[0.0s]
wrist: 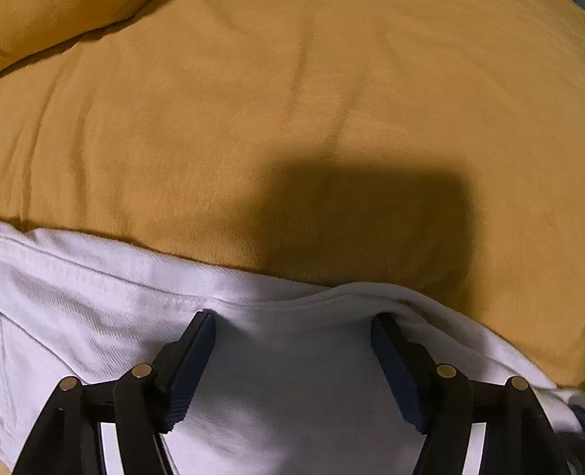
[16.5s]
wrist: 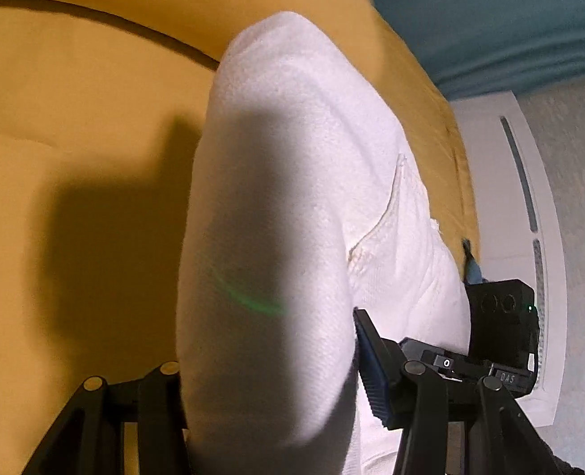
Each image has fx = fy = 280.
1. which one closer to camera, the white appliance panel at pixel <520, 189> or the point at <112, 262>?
The nearer one is the point at <112, 262>.
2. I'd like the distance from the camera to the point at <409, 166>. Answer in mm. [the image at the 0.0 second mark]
127 millimeters or so.
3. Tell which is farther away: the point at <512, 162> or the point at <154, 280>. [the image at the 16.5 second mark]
The point at <512, 162> is deeper.
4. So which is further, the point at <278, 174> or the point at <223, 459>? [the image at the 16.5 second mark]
The point at <278, 174> is further away.
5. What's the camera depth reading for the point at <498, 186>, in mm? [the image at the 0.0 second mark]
Depth: 128 millimeters.
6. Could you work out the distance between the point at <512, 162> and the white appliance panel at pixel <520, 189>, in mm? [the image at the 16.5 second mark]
Estimated: 145 millimeters.
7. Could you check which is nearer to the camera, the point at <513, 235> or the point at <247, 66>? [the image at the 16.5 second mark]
I'd say the point at <247, 66>.
